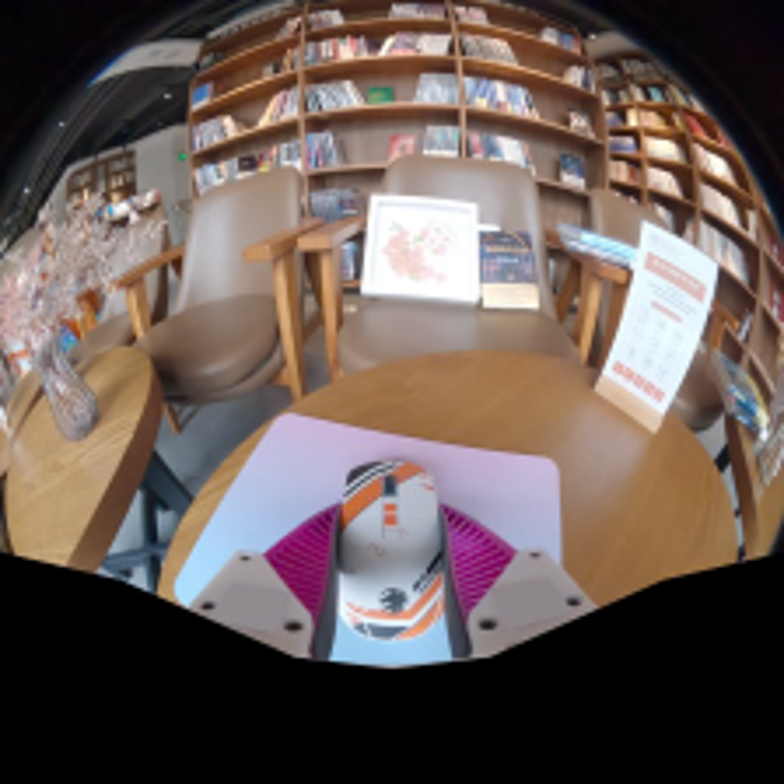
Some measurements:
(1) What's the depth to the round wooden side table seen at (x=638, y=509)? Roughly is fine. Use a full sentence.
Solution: From the look of it, the round wooden side table seen at (x=638, y=509) is 188 millimetres from the camera.
